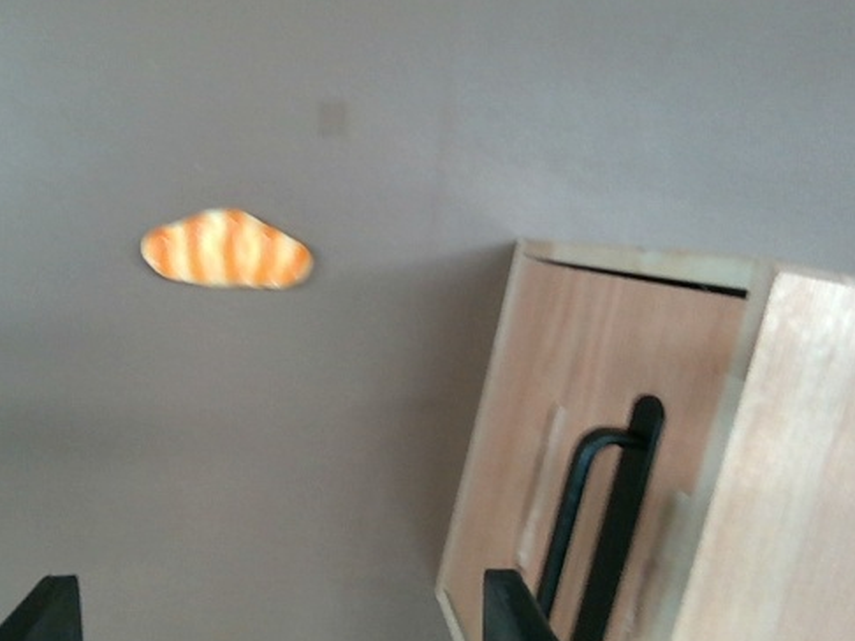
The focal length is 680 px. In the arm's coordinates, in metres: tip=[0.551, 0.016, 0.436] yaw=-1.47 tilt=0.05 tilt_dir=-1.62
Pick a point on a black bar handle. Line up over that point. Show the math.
Black bar handle: pixel (625, 515)
Spot straight below the gripper: (284, 306)
Gap right in the image ≈ 0.174 m
Gap up in the image ≈ -0.076 m
Image right, in the arm's axes = (cos(yaw), sin(yaw)) = (cos(-1.47), sin(-1.47)) = (0.101, -0.995)
Image up, in the arm's axes = (-sin(yaw), cos(yaw)) = (0.995, 0.101)
Move = gap right × image right + gap up × image up = 0.174 × (0.101, -0.995) + (-0.076) × (0.995, 0.101) = (-0.058, -0.181) m
New position = tip + move = (0.551, 0.016) + (-0.058, -0.181) = (0.493, -0.165) m
Distance to move = √((-0.058)² + (-0.181)²) = 0.190 m
Lined up before moving (within 0.02 m)? 0.190 ≥ 0.02, so no
